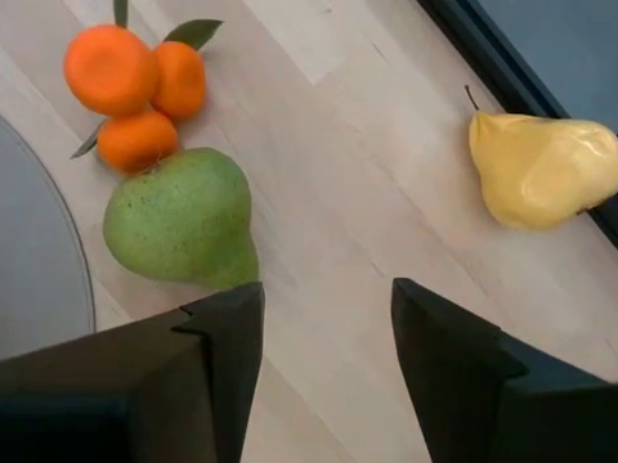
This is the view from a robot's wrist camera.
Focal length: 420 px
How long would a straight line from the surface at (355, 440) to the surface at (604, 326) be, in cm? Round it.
20 centimeters
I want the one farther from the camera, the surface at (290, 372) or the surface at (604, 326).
the surface at (604, 326)
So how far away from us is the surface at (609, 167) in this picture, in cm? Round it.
24 centimeters
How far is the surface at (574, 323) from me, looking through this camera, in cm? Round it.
31 centimeters
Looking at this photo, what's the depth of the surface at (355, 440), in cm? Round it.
28 centimeters
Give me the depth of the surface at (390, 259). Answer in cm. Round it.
29 centimeters
